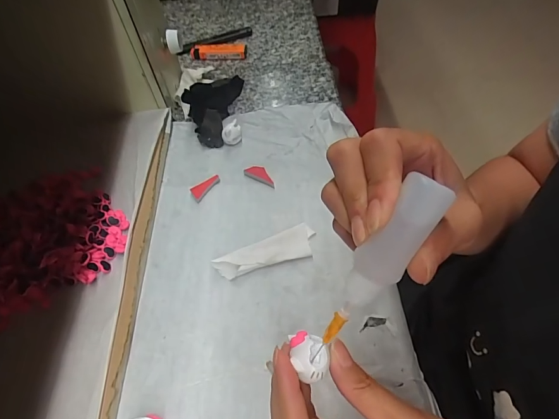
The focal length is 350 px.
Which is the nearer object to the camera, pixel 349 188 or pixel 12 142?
pixel 349 188

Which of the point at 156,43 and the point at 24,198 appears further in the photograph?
the point at 156,43

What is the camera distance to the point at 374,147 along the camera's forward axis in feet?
0.505

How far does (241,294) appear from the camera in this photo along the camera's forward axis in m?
0.296

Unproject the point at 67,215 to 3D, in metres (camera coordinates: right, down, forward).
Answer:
(-0.191, 0.005, 0.315)

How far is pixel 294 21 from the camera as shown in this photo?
577 millimetres

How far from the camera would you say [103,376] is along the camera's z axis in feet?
0.809

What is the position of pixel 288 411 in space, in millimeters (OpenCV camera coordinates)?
(4, 92, 160)

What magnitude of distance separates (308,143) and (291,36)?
24.9cm

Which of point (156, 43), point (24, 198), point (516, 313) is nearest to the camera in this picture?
point (516, 313)

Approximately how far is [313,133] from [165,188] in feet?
0.564

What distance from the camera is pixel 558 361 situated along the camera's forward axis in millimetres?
200

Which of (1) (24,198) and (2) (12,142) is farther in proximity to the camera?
(2) (12,142)

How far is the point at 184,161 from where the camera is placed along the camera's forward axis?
392 mm

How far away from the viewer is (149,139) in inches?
14.58

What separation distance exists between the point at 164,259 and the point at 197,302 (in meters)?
0.054

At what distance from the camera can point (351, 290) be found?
0.292 meters

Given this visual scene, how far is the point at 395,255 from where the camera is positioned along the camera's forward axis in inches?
5.78

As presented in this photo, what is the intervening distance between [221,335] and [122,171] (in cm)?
19.7

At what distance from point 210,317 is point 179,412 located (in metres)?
0.070

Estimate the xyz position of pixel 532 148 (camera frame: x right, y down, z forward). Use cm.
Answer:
(22.6, -5.4, 32.0)

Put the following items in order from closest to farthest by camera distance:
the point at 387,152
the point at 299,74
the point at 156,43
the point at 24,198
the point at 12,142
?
the point at 387,152, the point at 24,198, the point at 156,43, the point at 299,74, the point at 12,142

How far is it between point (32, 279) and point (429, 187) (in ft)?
1.030
